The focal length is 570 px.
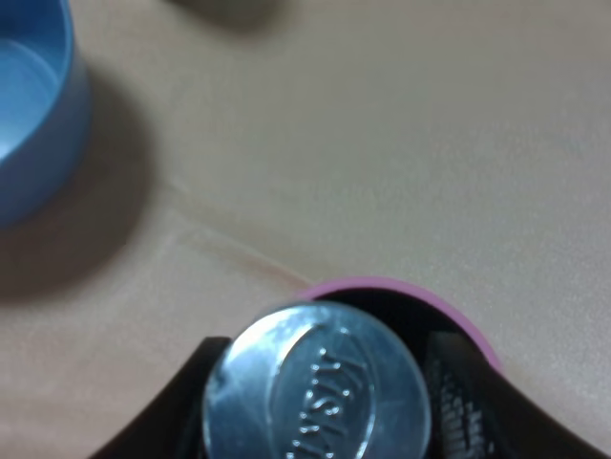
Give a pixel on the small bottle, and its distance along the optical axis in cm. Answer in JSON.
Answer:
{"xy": [315, 387], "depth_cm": 9.5}

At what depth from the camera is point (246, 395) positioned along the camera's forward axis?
0.095m

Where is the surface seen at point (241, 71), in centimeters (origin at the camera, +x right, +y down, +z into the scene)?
(-2.8, -7.2, 25.8)

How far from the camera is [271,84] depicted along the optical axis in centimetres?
25.8

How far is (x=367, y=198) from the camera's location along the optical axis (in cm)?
24.6

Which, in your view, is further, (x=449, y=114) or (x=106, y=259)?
(x=449, y=114)

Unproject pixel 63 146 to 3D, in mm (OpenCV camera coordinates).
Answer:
(-89, -32, 216)

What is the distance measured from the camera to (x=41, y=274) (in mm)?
217

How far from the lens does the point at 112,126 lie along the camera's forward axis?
0.240m

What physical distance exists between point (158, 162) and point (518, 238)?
15.7 cm

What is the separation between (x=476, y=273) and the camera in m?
0.242

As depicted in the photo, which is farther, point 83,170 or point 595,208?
point 595,208

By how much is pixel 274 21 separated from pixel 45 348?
172mm

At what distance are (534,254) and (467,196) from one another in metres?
0.037

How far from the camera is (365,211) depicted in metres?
0.244

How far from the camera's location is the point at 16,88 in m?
0.235

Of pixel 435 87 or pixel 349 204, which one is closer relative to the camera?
pixel 349 204

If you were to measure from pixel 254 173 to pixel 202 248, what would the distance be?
1.54 inches
